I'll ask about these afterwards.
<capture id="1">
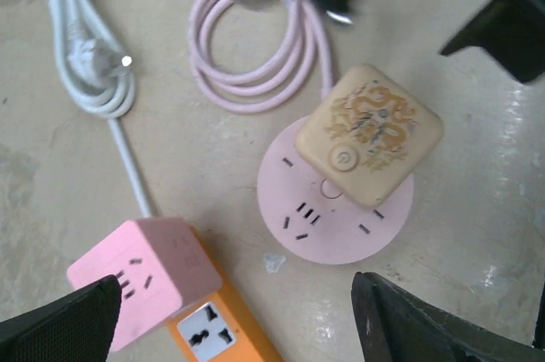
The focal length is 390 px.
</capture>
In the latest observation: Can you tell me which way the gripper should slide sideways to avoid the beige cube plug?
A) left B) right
A)
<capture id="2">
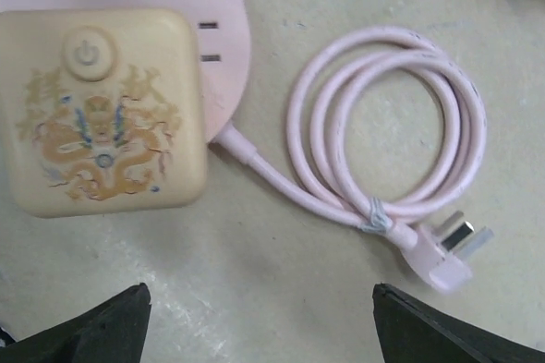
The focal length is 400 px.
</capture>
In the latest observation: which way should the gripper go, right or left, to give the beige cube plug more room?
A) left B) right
B)
